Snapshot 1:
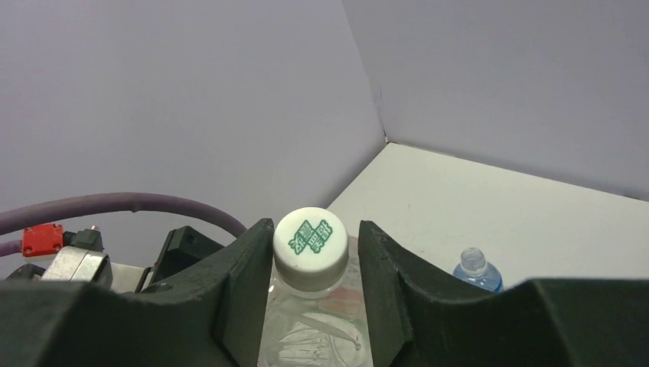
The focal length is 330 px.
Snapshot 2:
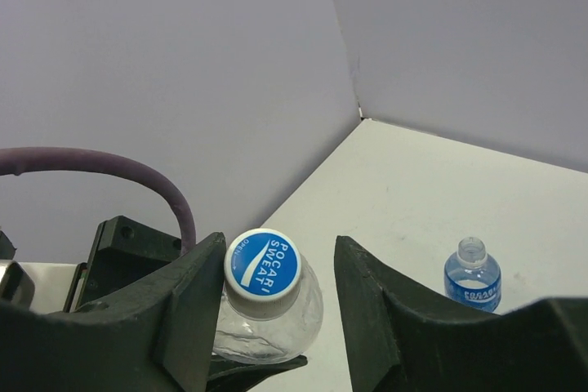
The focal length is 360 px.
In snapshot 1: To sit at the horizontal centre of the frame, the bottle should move left.
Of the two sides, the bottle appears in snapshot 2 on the right.
